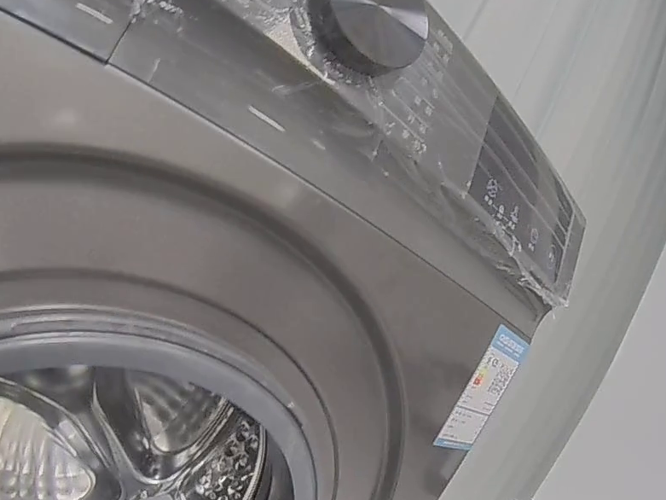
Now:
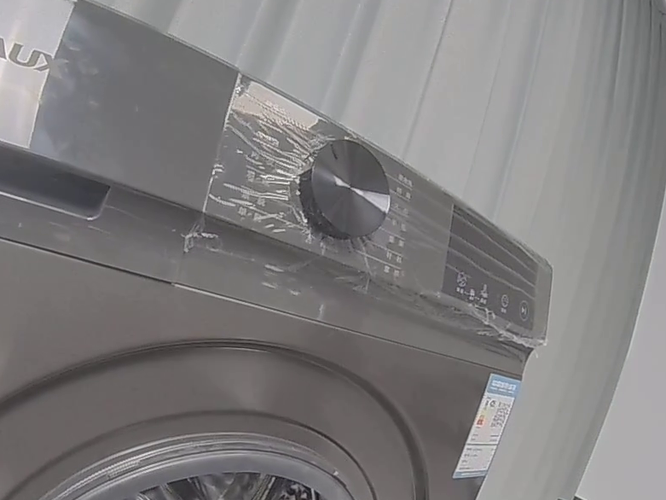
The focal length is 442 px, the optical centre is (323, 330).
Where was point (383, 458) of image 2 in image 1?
[355, 400]
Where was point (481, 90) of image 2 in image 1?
[518, 58]
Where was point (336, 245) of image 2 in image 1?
[344, 76]
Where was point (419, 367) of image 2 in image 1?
[421, 287]
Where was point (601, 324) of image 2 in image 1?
[591, 332]
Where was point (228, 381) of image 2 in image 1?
[161, 237]
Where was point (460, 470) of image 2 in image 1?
[444, 437]
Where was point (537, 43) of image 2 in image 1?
[583, 27]
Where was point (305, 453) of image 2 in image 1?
[255, 367]
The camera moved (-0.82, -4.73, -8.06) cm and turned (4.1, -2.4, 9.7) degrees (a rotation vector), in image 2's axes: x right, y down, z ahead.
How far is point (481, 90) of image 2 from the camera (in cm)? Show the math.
In image 1: (518, 58)
Lens distortion: too large to triangulate
Estimated depth ≈ 106.8 cm
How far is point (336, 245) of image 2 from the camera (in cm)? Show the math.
In image 1: (344, 76)
Lens distortion: too large to triangulate
Estimated depth ≈ 26.7 cm
